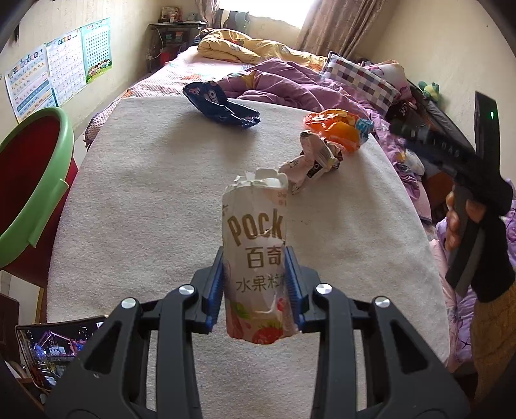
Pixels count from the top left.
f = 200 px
### Would the blue wrapper at (222, 106) need a longer hook than the torn Pocky packet at (256, 258) to pull it in to the camera?
yes

### If the crumpled pink-white wrapper at (311, 164) and the blue wrapper at (222, 106) exchange spots in this image, where does the blue wrapper at (222, 106) sit relative to the crumpled pink-white wrapper at (311, 164), right or left?
right

### Which way could the crumpled pink-white wrapper at (311, 164) slide in the image and risk hitting the blue wrapper at (222, 106), right or left?
left

### Which statement about distance from the camera is false: the torn Pocky packet at (256, 258) is nearer or the blue wrapper at (222, 106) is nearer?
the blue wrapper is nearer

